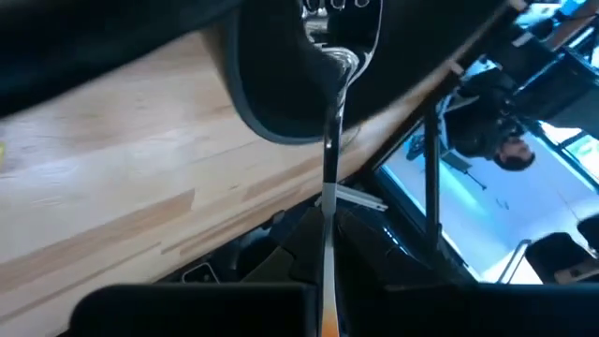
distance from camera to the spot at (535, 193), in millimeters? About 3412mm.
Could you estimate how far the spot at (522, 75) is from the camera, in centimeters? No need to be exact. About 43cm.
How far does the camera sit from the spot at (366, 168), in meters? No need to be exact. About 0.69m.
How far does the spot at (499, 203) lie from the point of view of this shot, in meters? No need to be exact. About 3.51m.
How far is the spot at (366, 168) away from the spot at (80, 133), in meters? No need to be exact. About 0.60m.
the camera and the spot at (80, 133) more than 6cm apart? Yes.
